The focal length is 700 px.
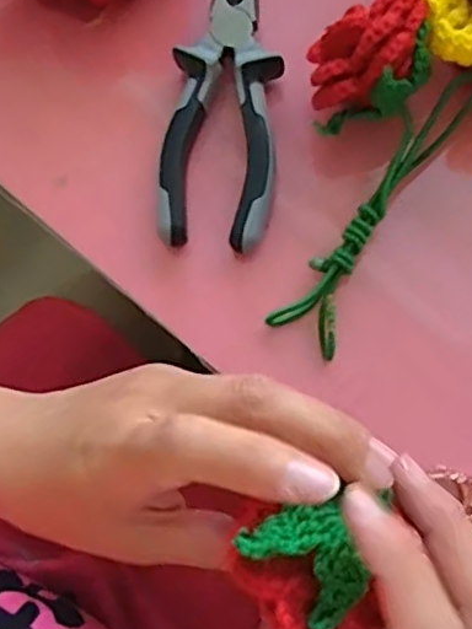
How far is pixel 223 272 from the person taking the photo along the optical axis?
1.174 ft

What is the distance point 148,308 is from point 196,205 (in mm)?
58

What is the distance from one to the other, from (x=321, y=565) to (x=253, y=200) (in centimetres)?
18.1

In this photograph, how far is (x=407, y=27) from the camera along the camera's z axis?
0.297 m

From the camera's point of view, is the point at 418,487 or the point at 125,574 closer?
the point at 418,487

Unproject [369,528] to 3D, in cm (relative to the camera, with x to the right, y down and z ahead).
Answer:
(3.8, 6.0, 19.5)

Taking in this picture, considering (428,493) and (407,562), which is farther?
(428,493)

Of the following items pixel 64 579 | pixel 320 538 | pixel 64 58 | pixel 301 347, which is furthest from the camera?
pixel 64 579

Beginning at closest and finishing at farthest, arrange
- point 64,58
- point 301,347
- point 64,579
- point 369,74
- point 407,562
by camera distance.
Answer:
point 407,562 → point 369,74 → point 301,347 → point 64,58 → point 64,579

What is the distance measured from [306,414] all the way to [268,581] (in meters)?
0.053

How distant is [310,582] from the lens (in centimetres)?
21.6

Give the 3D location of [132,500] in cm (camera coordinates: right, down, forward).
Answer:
(-3.2, 5.8, 22.5)

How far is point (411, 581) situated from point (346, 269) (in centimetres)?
17.3

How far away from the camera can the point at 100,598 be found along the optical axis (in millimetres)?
512

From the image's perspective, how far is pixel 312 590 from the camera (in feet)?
0.709

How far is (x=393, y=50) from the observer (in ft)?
0.961

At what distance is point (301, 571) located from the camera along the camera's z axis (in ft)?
0.713

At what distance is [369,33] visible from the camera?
0.295 m

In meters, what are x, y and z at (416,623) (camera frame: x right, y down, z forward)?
(0.048, 0.082, 0.183)

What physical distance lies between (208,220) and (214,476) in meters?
0.201

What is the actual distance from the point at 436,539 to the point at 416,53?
214mm

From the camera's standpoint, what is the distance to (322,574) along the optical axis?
8.29 inches

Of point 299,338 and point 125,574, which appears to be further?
point 125,574
